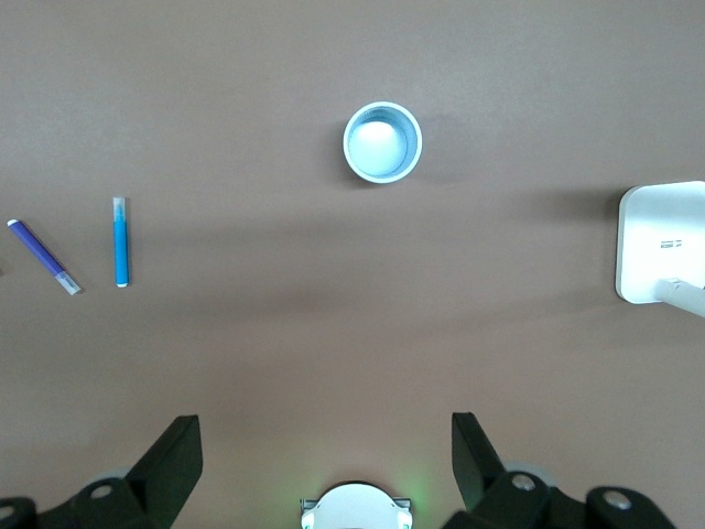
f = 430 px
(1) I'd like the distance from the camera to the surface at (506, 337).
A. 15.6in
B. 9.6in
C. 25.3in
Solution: C
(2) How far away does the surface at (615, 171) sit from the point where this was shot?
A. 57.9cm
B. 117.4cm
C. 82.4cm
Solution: A
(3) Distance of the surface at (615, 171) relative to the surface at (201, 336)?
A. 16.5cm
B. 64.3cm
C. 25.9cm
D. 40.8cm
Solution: B
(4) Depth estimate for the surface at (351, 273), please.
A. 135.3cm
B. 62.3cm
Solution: B
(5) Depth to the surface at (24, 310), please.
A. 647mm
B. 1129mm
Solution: A
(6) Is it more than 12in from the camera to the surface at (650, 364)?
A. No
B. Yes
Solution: B
